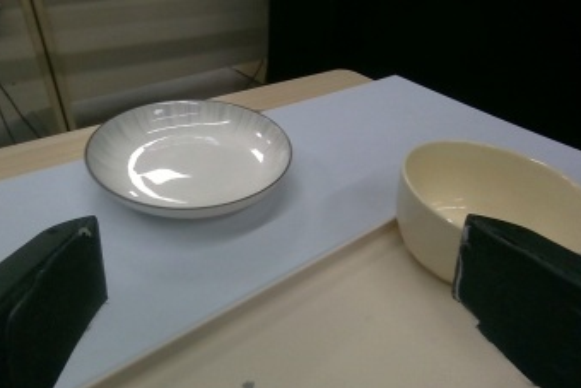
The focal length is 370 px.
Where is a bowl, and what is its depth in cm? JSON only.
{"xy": [465, 176], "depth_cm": 29.4}
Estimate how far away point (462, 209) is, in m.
0.303
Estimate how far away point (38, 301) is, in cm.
6.5
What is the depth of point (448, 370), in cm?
21.1
